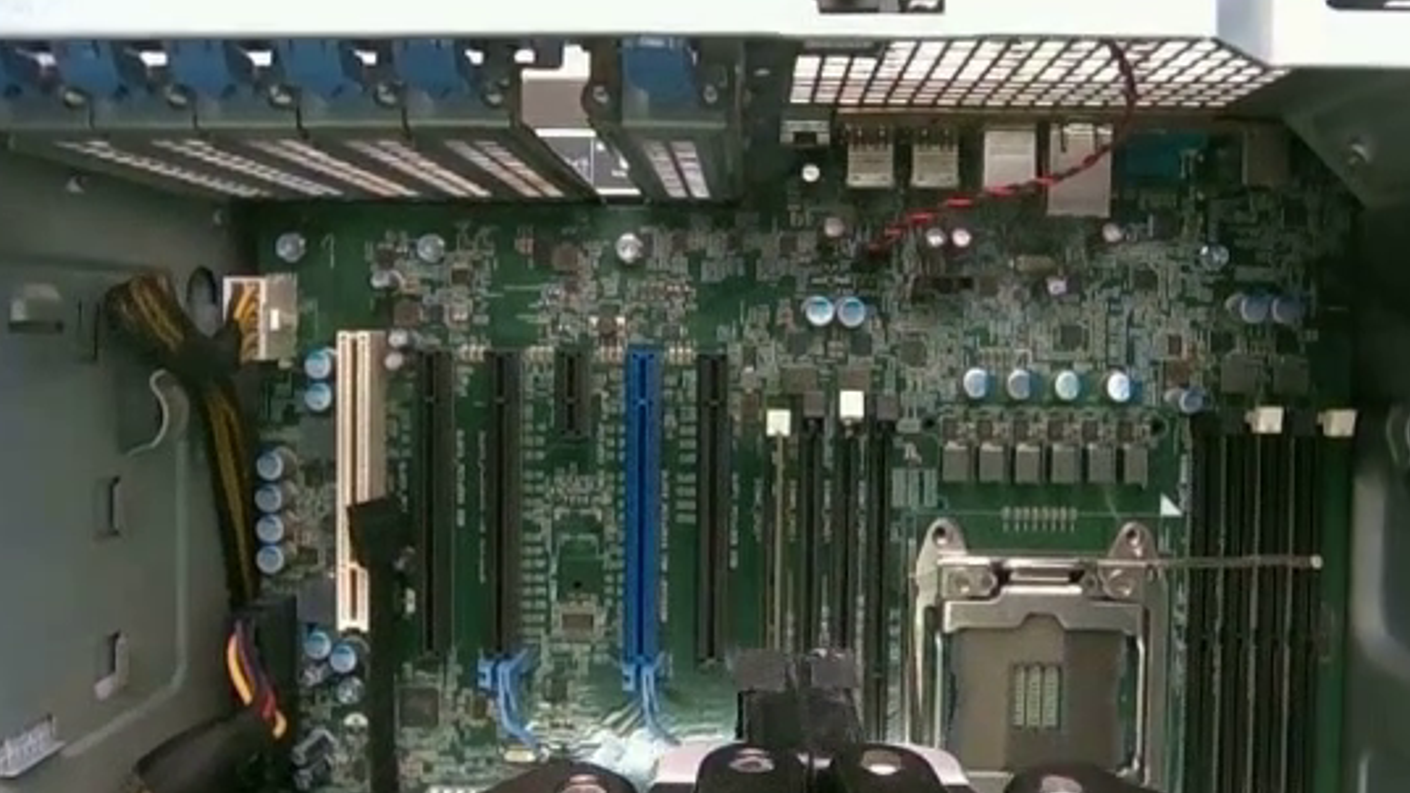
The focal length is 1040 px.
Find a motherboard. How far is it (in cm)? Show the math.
Pixel: (1004, 447)
Endpoints: (258, 487), (1345, 487)
Size in pixels = 1345 - 258 = 1087 px
Actual size ≈ 31.7 cm
Depth = focal length * actual size / size in pixels = 1040 * 31.7 / 1087 = 30.3 cm
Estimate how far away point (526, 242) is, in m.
0.302
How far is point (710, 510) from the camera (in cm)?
29.6
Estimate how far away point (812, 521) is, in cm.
30.0
